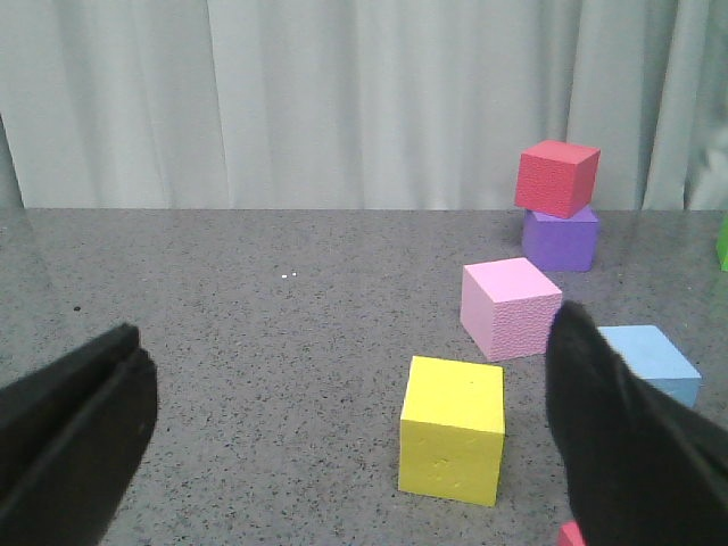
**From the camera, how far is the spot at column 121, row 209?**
The spot at column 121, row 209 appears at a camera distance of 0.767 m.

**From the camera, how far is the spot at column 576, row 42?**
The spot at column 576, row 42 appears at a camera distance of 0.651 m.

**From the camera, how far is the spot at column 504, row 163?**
The spot at column 504, row 163 appears at a camera distance of 0.720 m.

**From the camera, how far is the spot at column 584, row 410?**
The spot at column 584, row 410 appears at a camera distance of 0.088 m.

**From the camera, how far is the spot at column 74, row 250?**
The spot at column 74, row 250 appears at a camera distance of 0.659 m.

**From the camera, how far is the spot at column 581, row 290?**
The spot at column 581, row 290 appears at a camera distance of 0.563 m.

